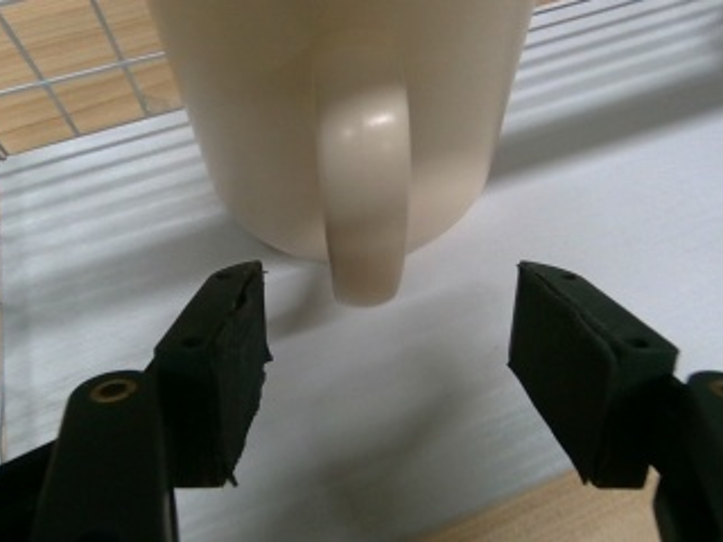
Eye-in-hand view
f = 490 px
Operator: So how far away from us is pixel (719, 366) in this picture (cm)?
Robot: 13 cm.
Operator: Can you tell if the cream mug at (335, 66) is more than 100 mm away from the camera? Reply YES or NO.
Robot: NO.
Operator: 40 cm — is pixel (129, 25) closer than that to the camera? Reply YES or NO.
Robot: YES.
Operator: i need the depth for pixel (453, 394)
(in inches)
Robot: 5 in.
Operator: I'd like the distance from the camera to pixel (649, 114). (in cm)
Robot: 17 cm.
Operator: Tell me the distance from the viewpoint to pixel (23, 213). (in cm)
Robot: 15 cm.
